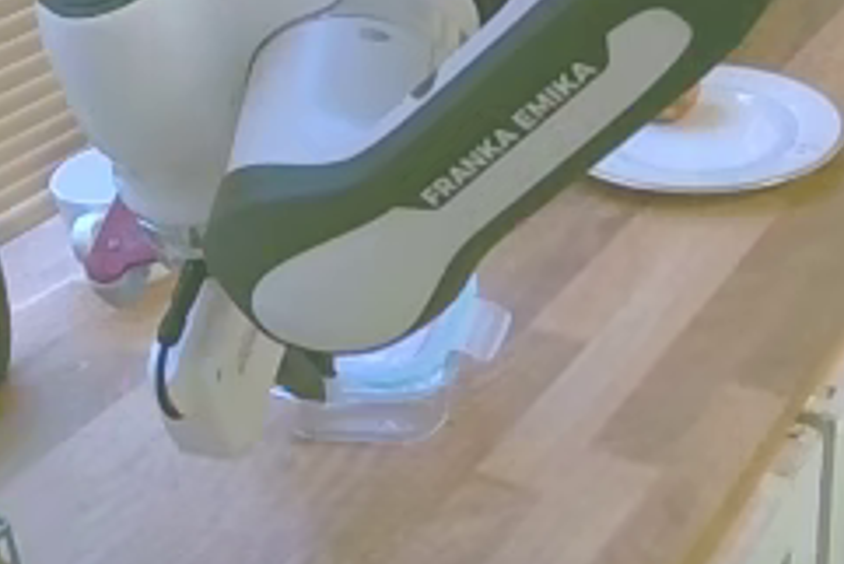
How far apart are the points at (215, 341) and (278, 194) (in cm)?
16.5
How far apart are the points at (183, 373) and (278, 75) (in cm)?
16.9
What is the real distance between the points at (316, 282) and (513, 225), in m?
0.075
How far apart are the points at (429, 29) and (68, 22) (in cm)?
14.2
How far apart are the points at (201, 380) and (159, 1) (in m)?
0.193
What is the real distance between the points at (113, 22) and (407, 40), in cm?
11.4
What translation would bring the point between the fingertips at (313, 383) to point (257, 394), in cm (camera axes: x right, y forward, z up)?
-0.9, -13.1, 1.6
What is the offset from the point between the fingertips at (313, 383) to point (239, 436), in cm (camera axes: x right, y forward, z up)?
-1.4, -14.9, -0.2
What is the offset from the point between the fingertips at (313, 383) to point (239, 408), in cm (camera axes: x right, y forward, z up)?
-1.4, -15.1, 1.2
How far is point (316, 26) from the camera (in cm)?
55.7
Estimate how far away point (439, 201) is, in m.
0.487
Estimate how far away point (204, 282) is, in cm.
64.7
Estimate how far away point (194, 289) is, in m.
0.641
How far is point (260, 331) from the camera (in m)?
0.688
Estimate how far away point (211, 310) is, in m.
0.652
